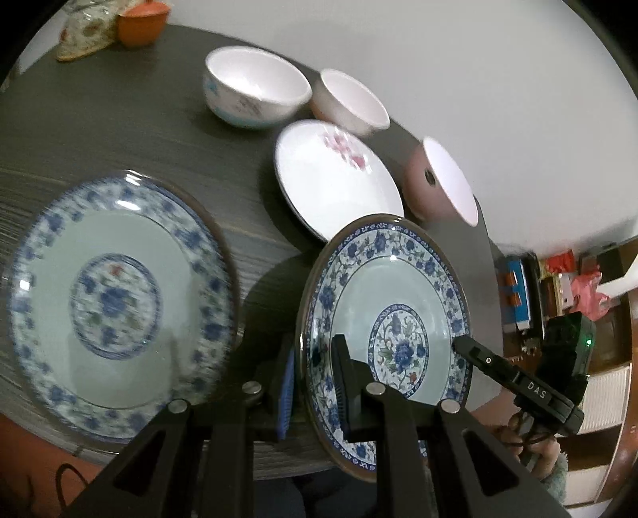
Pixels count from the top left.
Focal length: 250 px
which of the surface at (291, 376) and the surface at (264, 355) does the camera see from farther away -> the surface at (264, 355)
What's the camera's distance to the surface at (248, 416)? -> 6.6 centimeters
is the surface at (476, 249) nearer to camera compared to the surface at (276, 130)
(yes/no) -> no
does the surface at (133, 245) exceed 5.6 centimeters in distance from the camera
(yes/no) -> yes
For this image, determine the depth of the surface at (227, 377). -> 15.4 centimeters
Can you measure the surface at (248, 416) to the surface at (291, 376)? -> 2.7 centimeters
